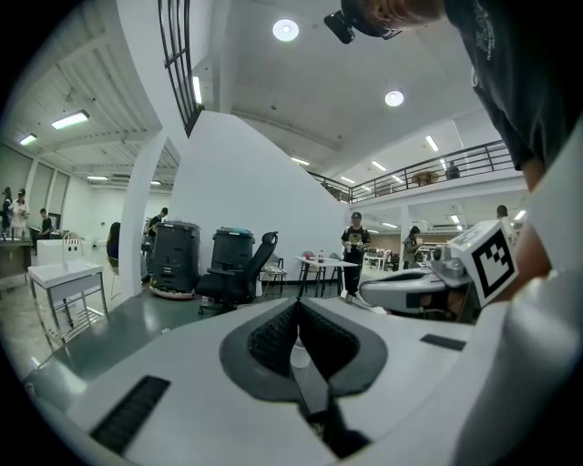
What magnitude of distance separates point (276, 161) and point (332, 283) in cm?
322.7

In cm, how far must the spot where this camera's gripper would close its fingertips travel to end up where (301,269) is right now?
303.5

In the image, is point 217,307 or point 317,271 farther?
point 317,271

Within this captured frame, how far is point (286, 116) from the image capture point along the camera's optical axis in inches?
187.35

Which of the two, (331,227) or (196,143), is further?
(331,227)

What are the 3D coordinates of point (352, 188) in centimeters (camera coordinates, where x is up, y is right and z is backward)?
(205.3, 278.5, -602.7)

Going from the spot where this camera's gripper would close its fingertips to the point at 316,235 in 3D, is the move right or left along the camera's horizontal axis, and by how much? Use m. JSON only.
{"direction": "right", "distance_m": 0.540}

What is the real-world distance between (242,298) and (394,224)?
7.57 m

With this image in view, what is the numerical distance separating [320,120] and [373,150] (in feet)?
8.42

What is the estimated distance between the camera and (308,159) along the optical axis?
7.55m

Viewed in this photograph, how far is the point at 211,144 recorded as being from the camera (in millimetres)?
2270

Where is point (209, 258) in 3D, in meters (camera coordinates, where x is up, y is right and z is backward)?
(-0.480, -1.504, -2.228)

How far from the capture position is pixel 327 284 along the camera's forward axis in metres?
3.19

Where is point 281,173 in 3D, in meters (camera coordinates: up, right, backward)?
(1.306, -0.281, -2.892)

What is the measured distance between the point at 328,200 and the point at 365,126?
14.149 ft

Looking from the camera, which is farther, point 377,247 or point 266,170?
point 377,247

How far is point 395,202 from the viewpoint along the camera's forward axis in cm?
370.7

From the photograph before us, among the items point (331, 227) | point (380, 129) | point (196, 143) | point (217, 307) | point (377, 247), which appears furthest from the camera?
point (377, 247)

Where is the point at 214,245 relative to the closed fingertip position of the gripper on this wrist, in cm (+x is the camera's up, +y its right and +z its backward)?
(-12.9, -112.0, -166.2)

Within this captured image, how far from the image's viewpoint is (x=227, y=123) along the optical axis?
2.39 metres

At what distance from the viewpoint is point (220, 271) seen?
1065 mm

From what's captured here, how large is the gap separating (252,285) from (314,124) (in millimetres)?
6596

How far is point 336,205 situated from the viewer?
3570mm

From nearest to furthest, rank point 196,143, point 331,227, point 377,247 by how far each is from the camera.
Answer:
1. point 196,143
2. point 331,227
3. point 377,247

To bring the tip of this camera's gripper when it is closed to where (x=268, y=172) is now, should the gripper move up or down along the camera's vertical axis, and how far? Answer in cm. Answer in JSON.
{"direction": "up", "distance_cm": 133.1}

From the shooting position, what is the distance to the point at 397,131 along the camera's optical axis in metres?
3.46

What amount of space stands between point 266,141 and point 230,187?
138.1 cm
